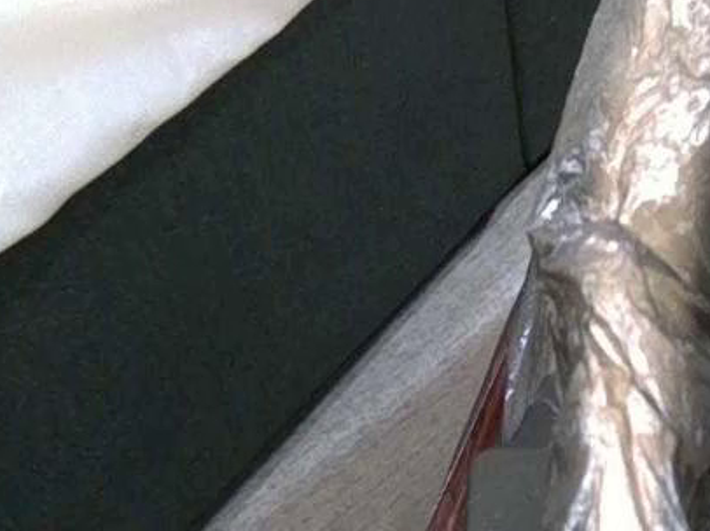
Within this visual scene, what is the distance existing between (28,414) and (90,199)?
2.35 inches

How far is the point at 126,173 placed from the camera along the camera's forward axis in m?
0.310

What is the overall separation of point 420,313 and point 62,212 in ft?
0.623

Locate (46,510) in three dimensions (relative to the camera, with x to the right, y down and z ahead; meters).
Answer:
(-0.109, 0.068, 0.329)

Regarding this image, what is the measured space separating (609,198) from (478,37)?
310 millimetres

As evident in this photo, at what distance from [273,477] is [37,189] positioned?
0.160 metres

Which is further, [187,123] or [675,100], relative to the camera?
[187,123]

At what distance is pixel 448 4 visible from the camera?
0.393 meters

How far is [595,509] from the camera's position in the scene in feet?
0.318

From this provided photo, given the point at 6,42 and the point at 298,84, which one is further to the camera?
the point at 298,84

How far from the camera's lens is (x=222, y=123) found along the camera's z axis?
1.085ft

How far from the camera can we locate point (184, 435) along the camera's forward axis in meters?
0.362

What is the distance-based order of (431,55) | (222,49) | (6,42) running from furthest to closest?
(431,55)
(222,49)
(6,42)

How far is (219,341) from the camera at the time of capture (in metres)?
0.361

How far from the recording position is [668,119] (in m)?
0.111

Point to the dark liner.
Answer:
(698, 245)

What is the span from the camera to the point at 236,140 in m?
0.338

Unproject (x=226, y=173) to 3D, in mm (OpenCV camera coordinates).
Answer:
(-46, -25, 338)
